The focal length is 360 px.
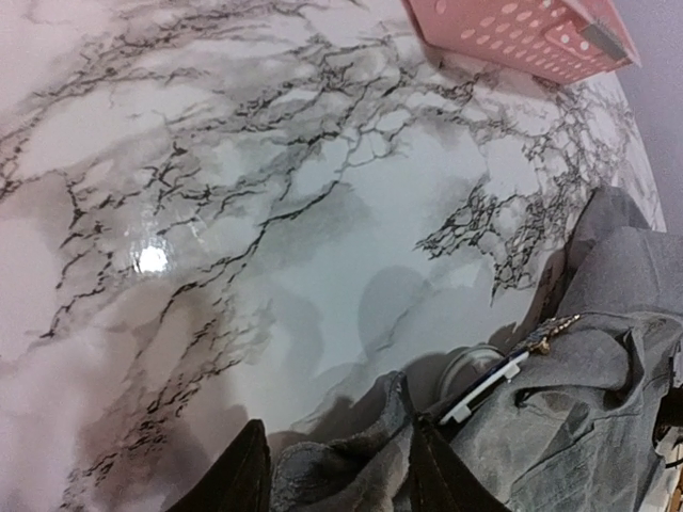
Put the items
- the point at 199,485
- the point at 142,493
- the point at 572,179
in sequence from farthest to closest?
the point at 572,179 → the point at 142,493 → the point at 199,485

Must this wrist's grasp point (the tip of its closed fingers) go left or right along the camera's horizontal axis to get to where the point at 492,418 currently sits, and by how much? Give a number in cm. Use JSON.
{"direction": "right", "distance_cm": 5.7}

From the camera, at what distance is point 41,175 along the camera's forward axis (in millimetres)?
92

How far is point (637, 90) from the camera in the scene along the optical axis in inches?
17.43

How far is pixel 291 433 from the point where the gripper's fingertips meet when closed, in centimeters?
3.7

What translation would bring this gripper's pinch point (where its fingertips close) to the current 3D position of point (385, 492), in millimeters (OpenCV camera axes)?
(14, 22, 2)

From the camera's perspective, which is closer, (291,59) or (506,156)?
(291,59)

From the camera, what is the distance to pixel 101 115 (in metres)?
0.104

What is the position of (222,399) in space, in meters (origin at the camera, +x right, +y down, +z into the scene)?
(-0.039, 0.051, 0.113)

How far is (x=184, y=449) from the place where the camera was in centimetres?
10.3

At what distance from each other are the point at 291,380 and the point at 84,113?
12.2cm

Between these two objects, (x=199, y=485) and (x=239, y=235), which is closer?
(x=199, y=485)

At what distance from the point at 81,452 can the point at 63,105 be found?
12.0 cm

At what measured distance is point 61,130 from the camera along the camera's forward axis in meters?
0.097

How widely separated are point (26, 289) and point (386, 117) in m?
0.163

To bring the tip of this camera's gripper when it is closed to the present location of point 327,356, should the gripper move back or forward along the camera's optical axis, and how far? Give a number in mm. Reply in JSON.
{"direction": "forward", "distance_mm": 40}

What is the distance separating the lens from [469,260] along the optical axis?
0.175 meters

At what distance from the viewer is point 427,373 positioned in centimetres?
15.3

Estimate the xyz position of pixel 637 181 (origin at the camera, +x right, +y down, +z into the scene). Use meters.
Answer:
(0.394, -0.090, 0.362)

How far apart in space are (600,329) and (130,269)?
212 millimetres

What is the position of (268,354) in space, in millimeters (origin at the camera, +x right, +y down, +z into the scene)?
(-24, 37, 122)

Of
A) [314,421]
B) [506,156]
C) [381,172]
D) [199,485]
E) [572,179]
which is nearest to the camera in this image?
[199,485]

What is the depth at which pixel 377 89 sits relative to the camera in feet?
0.534

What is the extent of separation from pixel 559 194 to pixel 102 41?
0.945 ft

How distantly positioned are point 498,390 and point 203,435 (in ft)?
0.356

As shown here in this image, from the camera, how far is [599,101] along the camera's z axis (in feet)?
1.085

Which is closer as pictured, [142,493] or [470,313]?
[142,493]
